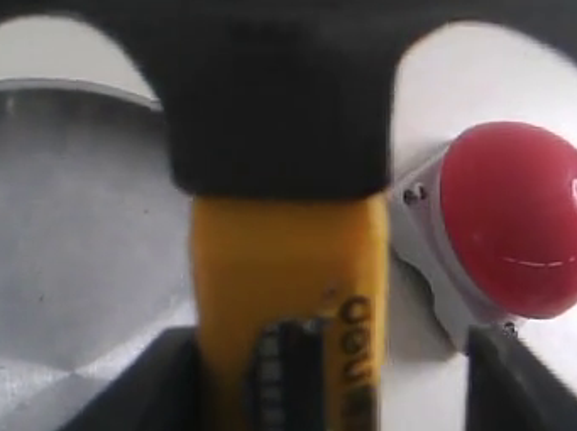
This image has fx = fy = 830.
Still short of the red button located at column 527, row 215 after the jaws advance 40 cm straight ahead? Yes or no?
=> no
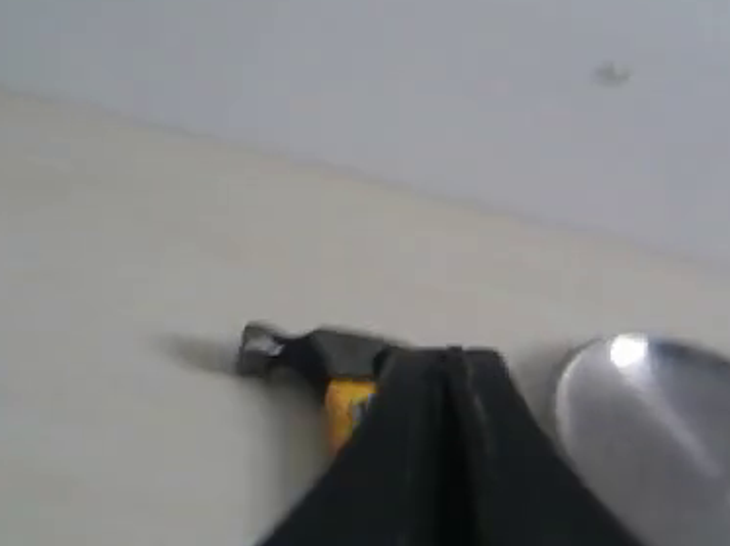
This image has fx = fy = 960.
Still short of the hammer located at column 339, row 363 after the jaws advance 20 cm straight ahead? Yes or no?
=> yes
